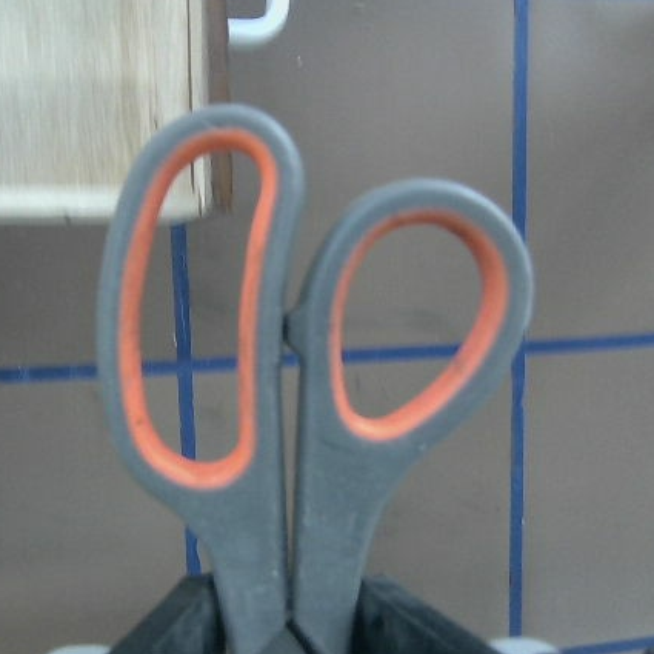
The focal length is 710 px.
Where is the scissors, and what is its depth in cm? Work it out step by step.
Position in the image: (285, 611)
Edge pixels: (97, 309), (407, 471)
Size in the image = sqrt((407 - 97)^2 + (471 - 309)^2) = 350 px
Real size ≈ 7.0 cm
Distance from the camera = focal length * real size / size in the image = 710 * 7.0 / 350 = 14.2 cm
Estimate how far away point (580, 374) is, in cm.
51.9
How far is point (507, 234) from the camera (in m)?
0.140
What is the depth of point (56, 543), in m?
0.483
